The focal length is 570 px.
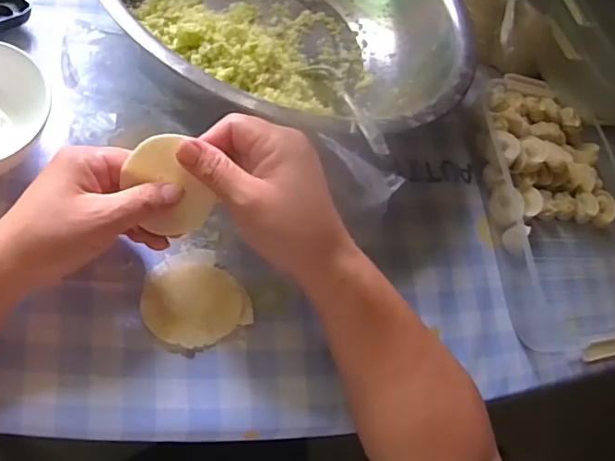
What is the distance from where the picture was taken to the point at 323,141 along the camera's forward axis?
0.364 meters

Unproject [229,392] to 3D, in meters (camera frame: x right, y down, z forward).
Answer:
(-0.047, 0.109, 0.368)

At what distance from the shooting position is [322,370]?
402 mm

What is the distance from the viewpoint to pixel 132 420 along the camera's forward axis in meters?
0.335

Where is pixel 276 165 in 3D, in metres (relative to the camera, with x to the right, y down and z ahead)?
(-0.018, -0.038, 0.330)

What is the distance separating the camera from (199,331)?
37.1 centimetres

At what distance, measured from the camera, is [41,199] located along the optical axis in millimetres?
289

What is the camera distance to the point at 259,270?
418 mm

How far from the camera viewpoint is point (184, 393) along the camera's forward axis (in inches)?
14.02

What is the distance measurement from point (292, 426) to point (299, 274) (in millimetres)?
118

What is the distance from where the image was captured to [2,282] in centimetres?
27.5

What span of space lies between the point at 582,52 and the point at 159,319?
0.600 metres

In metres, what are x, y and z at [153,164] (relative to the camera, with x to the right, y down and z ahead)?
(-0.092, -0.039, 0.328)

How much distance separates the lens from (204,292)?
0.382 m
